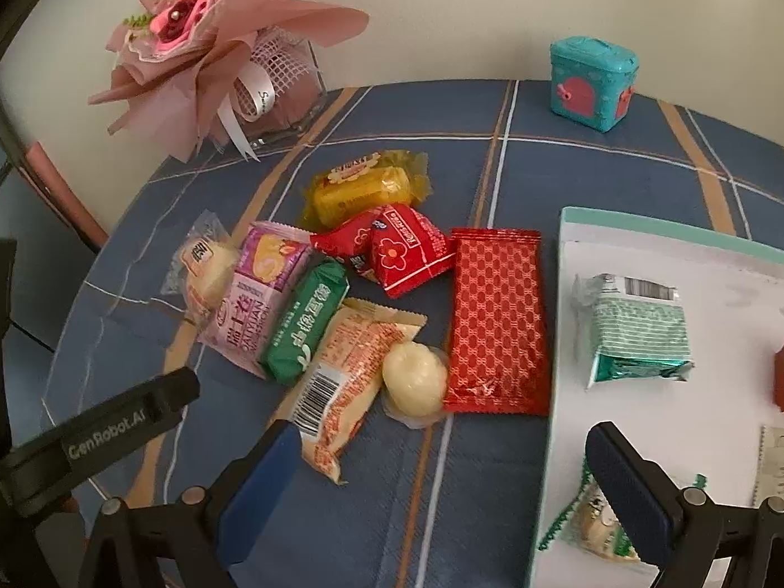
**Question:** Which has the larger depth value, the pink door or the green pack at 306,322?
**Answer:** the pink door

**Question:** Which one is deeper in the image, the red patterned pack at 499,319 or the yellow cake?
**Answer:** the yellow cake

**Question:** At what distance from the camera does the purple Swiss-roll pack at 256,297 appear (meters)?
**Answer:** 0.195 meters

**Question:** Determine the physical width of the red patterned pack at 499,319. (Unit: meters)
**Answer:** 0.055 meters

**Question:** distance from camera to the barcode (meters)?
**Answer:** 0.160 meters

